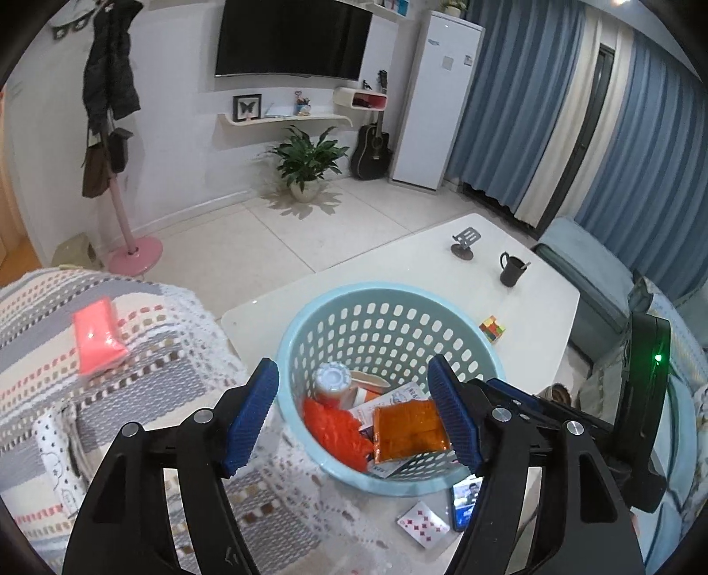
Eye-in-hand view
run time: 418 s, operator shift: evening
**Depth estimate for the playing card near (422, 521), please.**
33.1cm

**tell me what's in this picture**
a robot gripper is held over a light blue basket with some packets in it, in a living room with a white table, a tv and blue curtains.

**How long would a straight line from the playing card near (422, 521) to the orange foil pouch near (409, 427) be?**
22.9cm

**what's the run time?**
418 s

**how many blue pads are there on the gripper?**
there are two.

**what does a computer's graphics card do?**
it handles drawing the images that get shown on the screen.

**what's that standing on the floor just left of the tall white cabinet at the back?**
it's a black guitar.

